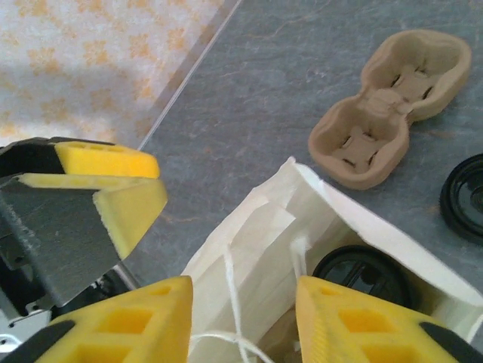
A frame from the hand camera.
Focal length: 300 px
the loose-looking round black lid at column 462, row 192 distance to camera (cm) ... 30.2
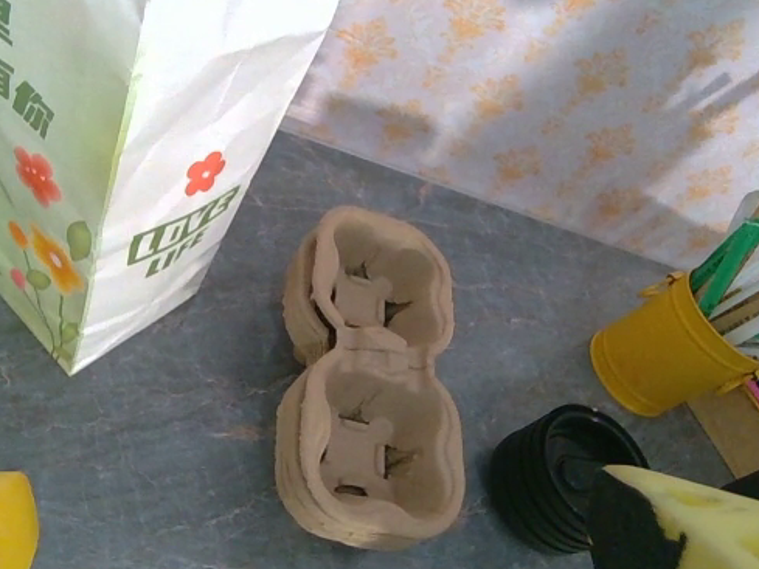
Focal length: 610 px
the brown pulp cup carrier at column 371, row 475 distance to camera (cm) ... 38.0
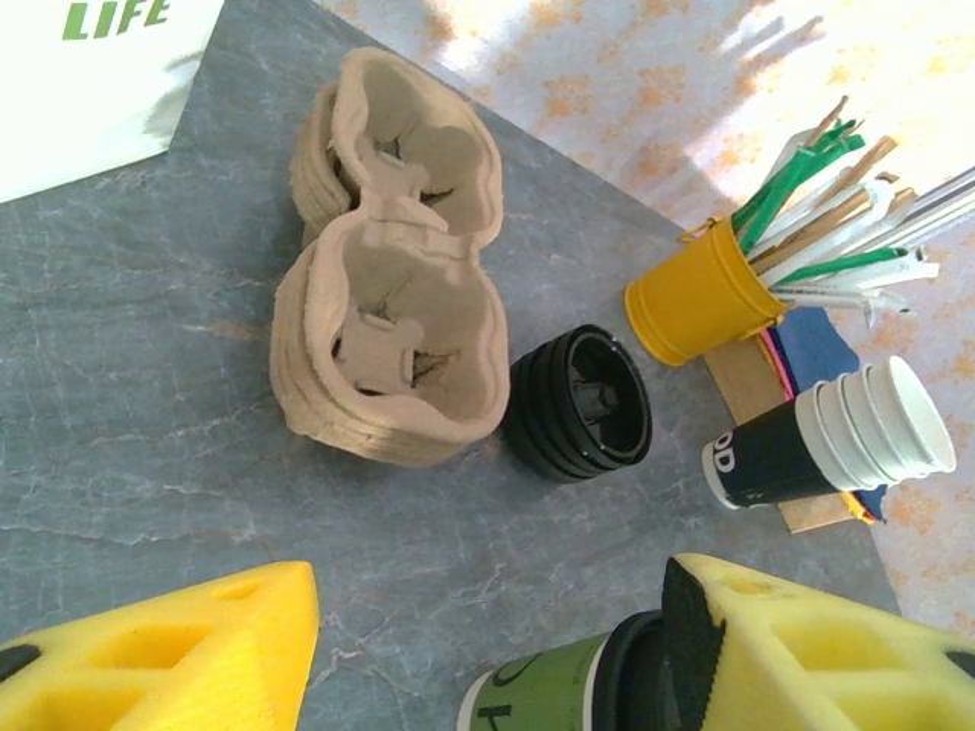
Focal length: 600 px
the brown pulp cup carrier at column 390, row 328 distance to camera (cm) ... 30.8
